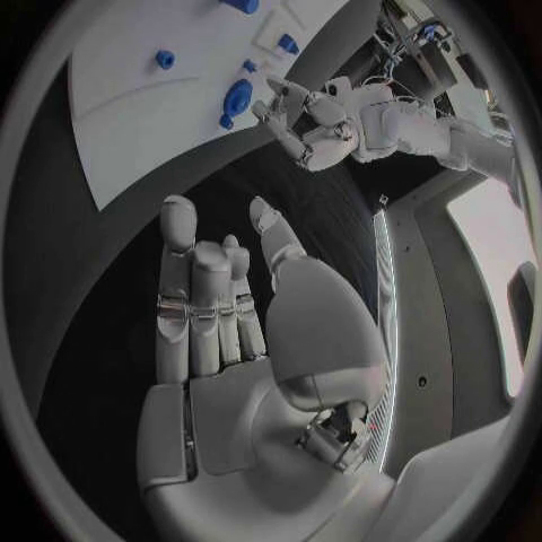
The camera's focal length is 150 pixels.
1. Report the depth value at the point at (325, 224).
Roughly 137.3 centimetres.
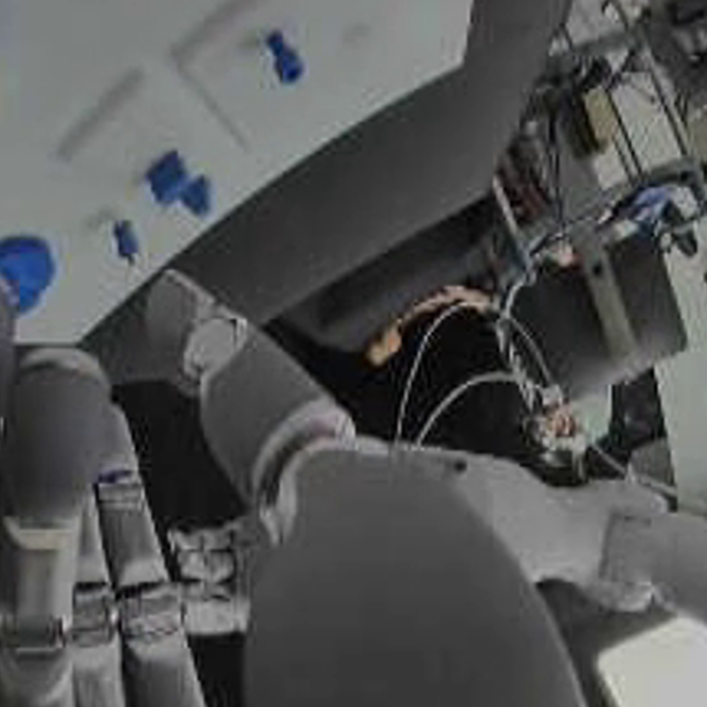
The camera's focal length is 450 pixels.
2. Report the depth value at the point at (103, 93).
Roughly 17.5 centimetres.
